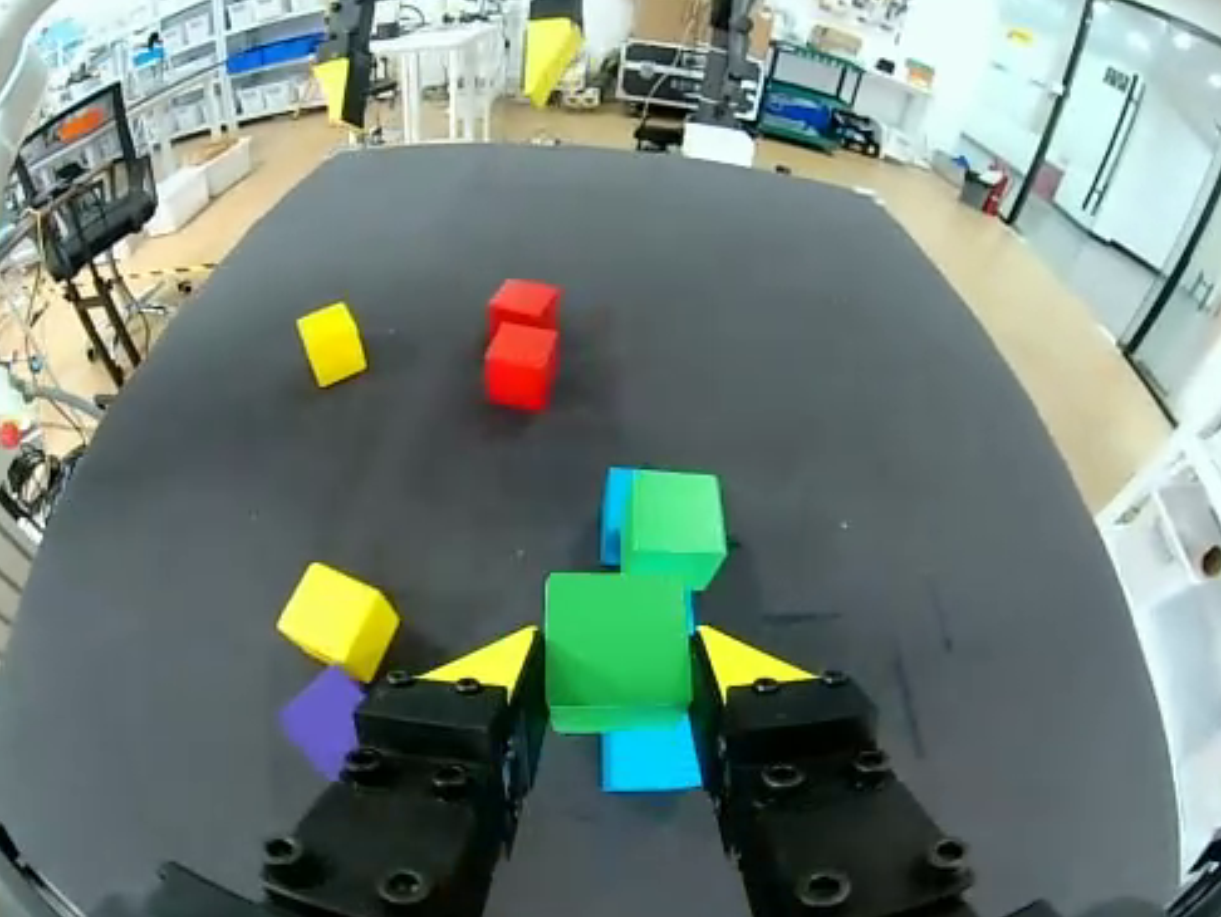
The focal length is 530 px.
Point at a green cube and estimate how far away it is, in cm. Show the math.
Location: (674, 533)
Edges: (627, 521), (724, 535)
Span in pixels = sqrt((724 - 627)**2 + (535 - 521)**2) = 98 px
True span ~ 3.1 cm
Depth = focal length * true span / span in pixels = 530 * 3.1 / 98 = 16.8 cm
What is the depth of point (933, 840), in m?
0.042
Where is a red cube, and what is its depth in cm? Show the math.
Location: (523, 358)
Edges: (521, 325), (521, 408)
Span in pixels = 408 - 325 = 83 px
True span ~ 4.2 cm
Depth = focal length * true span / span in pixels = 530 * 4.2 / 83 = 26.8 cm
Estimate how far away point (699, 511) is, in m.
0.168
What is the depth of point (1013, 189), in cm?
346.3
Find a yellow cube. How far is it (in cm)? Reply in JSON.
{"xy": [337, 621], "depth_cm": 15.3}
